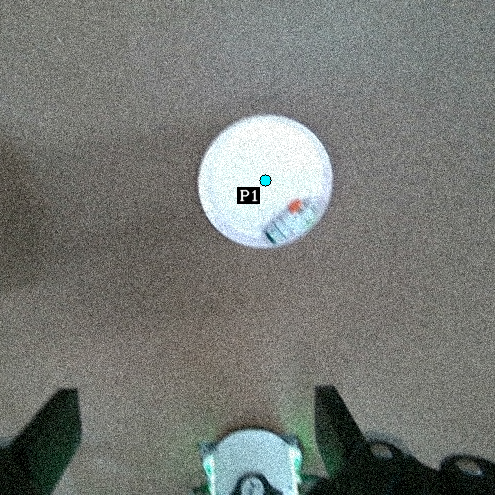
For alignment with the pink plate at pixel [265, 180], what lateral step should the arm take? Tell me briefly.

About 73mm right, I think.

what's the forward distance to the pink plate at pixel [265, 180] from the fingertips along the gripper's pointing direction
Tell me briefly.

About 416mm.

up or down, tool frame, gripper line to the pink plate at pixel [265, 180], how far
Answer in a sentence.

Offset is 109mm up.

